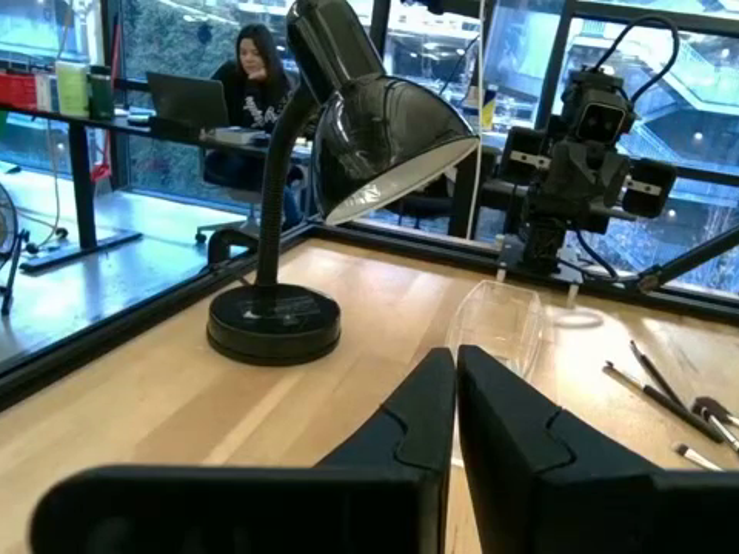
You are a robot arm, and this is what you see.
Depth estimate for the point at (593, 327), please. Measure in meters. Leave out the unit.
0.627
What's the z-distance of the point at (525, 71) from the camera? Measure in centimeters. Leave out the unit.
292.7
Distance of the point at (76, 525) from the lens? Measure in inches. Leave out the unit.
1.5
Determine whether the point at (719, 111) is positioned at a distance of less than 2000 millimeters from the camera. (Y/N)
N
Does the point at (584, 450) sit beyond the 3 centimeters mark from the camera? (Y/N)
Y
